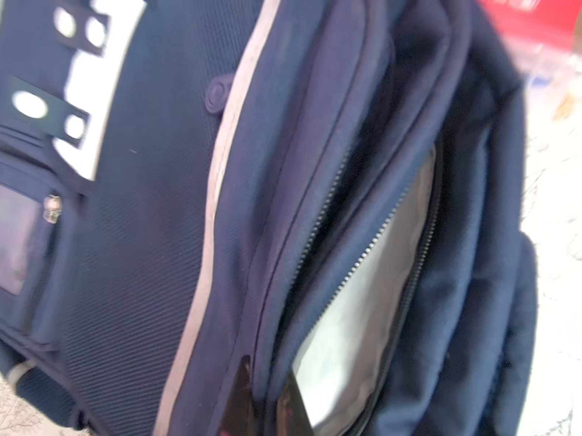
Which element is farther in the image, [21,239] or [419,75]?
[21,239]

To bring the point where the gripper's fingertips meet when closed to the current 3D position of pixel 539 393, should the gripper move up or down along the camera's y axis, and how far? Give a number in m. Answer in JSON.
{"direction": "down", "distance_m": 0.052}

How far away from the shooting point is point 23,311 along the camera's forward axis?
0.562 ft

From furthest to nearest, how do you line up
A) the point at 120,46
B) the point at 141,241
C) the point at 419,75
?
the point at 120,46 > the point at 141,241 > the point at 419,75

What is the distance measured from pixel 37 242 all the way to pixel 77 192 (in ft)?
0.167

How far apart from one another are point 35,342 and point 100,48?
0.219 metres

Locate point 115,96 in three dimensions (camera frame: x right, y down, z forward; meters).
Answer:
(-0.128, -0.082, 0.167)

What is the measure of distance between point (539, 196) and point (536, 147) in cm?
3.0

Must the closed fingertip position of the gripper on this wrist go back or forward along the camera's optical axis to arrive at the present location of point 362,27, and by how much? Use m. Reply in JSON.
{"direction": "back", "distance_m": 0.019}

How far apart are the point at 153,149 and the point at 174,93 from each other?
3.4 cm

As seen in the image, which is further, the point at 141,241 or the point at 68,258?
the point at 68,258

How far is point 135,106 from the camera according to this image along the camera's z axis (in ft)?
0.525

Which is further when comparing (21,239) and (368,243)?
(21,239)

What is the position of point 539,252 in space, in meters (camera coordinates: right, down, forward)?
(0.162, 0.022, 0.178)

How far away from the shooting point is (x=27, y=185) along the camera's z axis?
171 millimetres

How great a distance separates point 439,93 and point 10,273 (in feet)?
0.977

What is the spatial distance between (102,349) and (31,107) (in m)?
0.179

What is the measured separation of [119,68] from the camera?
0.167 meters

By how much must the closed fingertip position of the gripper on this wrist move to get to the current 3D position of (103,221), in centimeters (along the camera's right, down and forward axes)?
(-12.4, -5.2, 6.9)

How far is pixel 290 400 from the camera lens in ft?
0.237

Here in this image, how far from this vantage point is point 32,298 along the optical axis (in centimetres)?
17.1

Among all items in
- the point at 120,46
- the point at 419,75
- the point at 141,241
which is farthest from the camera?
the point at 120,46

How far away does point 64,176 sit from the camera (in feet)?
0.565

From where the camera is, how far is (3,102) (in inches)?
6.69

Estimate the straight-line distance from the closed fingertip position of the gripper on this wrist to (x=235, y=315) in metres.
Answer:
0.027

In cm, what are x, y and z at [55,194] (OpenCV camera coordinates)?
(-18.2, -1.8, 17.0)

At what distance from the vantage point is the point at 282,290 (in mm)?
79
